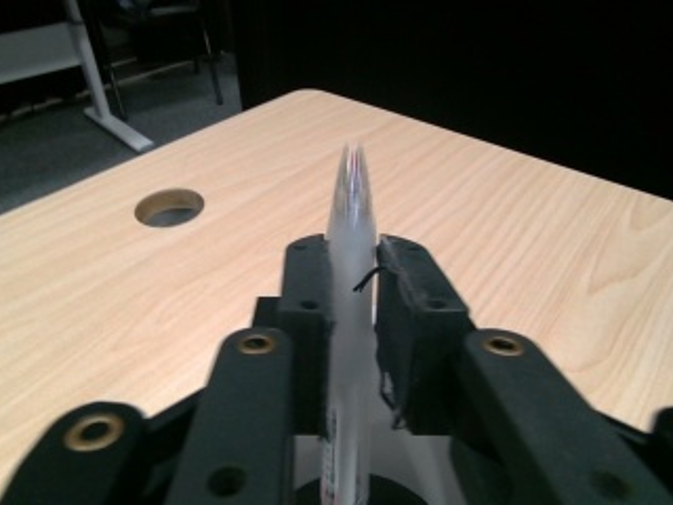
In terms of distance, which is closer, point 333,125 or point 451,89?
point 333,125

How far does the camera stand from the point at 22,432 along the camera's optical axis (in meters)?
0.192

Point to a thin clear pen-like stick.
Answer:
[350,243]

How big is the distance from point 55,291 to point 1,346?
42mm

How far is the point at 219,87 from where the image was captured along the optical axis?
222.6 centimetres

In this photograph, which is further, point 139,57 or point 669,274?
point 139,57

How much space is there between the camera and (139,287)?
26.4 cm

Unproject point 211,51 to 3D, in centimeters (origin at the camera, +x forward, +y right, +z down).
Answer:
(222.8, -62.2, -99.6)

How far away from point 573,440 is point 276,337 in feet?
0.139

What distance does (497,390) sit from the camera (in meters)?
0.063

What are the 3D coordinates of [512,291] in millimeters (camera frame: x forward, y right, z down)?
(273, 103, 23)

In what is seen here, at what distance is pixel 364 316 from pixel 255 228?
0.740 ft

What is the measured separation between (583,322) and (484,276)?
2.27 inches

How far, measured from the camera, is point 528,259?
0.971 ft

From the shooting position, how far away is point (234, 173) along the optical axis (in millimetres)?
368

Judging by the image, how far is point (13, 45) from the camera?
155.6 centimetres

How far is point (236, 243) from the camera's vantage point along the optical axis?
30.0 centimetres

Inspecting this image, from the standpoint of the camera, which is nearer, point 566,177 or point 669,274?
point 669,274
